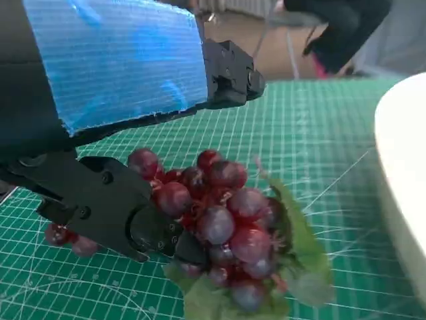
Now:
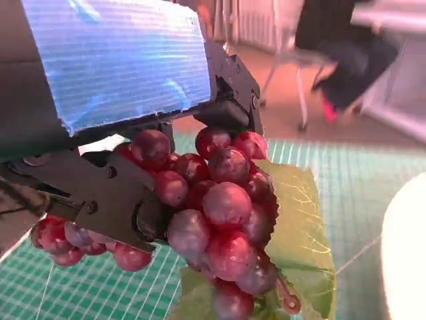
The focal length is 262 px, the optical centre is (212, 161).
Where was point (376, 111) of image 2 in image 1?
[369, 70]
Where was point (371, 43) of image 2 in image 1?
[363, 1]
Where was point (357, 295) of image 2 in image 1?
[348, 204]
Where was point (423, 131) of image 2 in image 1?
hidden
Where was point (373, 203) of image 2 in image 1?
[364, 128]
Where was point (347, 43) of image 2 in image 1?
[337, 0]
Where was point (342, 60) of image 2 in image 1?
[333, 20]
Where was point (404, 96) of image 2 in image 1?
[396, 54]
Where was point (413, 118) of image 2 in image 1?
[404, 77]
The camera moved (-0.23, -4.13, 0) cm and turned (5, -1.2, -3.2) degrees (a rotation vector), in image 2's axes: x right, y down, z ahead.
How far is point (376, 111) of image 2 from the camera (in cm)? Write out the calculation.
Match in image 1: (369, 70)
Lens distortion: small
Without the rotation = (369, 70) rotated by (-5, 1.2, 3.2) degrees = (377, 103)
Parallax in y = 103 − 111 = -8 px, too small to triangulate
Depth ≈ 163.7 cm
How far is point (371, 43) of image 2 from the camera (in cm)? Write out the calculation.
Match in image 1: (363, 1)
Lens distortion: small
Without the rotation = (363, 1) rotated by (-5, 1.2, 3.2) degrees = (371, 37)
Parallax in y = 37 − 43 = -6 px, too small to triangulate
Depth ≈ 123.3 cm
